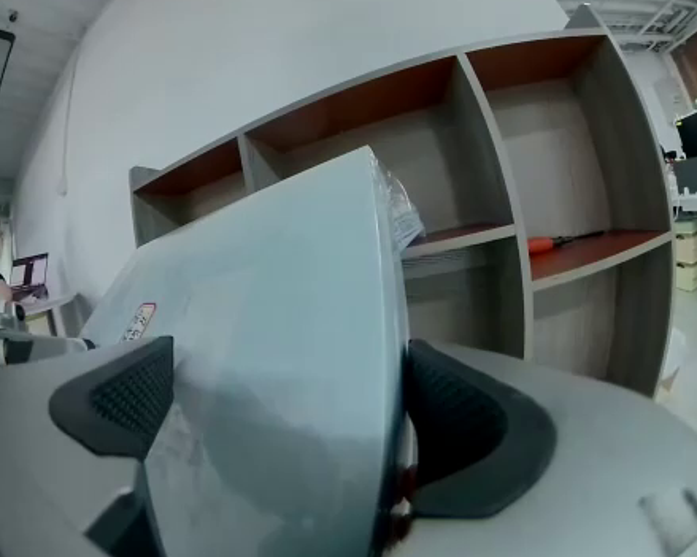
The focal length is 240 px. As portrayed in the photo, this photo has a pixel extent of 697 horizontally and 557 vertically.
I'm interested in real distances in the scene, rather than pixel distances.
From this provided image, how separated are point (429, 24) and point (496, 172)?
33.0 centimetres

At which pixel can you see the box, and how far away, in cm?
(277,410), 6.9 cm

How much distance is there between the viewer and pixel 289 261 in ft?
0.31

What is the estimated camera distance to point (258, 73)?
0.37 m

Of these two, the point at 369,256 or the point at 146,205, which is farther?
the point at 146,205

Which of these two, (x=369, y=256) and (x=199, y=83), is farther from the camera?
(x=199, y=83)

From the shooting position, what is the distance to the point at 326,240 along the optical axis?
0.10 m

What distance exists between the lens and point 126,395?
0.153 ft

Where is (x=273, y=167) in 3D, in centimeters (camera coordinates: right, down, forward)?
(-11.9, -18.3, 35.3)

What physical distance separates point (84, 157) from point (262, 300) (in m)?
1.33

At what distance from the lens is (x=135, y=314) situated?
4.48 inches

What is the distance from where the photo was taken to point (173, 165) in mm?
310

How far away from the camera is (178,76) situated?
1.336 ft

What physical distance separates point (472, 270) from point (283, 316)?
1.219ft

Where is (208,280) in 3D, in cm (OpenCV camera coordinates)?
(-6.6, 0.3, 10.4)

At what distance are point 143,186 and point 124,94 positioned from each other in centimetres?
63.1

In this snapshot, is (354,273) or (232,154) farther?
(232,154)

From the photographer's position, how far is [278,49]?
0.35m
